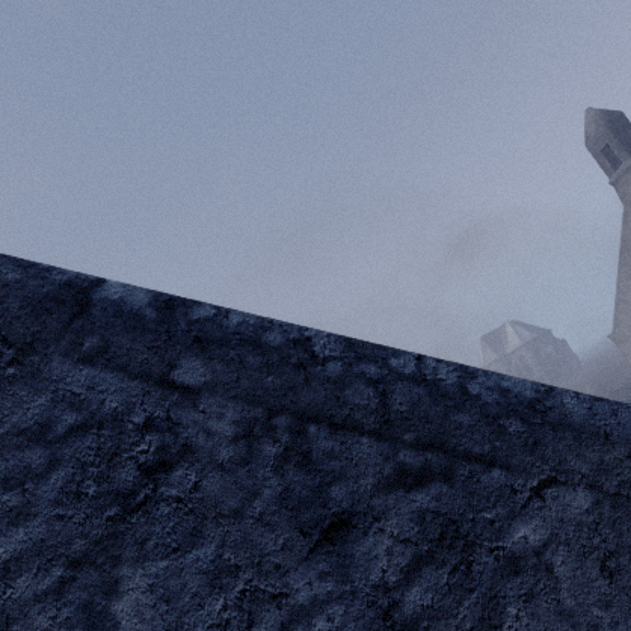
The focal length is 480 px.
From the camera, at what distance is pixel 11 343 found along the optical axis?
1.55 m

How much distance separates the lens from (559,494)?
130 centimetres

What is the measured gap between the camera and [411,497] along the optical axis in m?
1.32

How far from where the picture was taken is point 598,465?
4.30 ft

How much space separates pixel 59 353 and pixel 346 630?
117 cm

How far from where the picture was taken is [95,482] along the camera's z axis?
1392 mm

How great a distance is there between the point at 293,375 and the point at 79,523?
74 centimetres

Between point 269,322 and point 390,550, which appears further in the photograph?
point 269,322

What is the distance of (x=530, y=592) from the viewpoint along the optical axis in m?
1.22

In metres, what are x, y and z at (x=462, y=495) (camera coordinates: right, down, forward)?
(0.42, 0.52, 1.31)

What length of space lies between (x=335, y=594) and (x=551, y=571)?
0.60 m

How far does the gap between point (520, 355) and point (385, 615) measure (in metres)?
76.8

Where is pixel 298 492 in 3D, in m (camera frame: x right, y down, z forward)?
(-0.05, 0.52, 1.35)

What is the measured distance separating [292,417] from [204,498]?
339 millimetres

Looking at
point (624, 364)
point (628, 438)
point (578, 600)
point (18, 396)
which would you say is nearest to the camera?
point (578, 600)

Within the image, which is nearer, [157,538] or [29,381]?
[157,538]

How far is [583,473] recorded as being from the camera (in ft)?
4.31

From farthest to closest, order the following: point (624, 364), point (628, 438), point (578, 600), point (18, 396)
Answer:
point (624, 364) → point (18, 396) → point (628, 438) → point (578, 600)

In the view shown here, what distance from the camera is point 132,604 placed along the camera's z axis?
128 cm

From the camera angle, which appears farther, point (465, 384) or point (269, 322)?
point (269, 322)

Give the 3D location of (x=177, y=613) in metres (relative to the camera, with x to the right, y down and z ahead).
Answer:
(-0.37, 0.82, 1.26)

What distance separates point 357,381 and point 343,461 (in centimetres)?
25

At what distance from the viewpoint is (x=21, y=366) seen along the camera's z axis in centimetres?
152
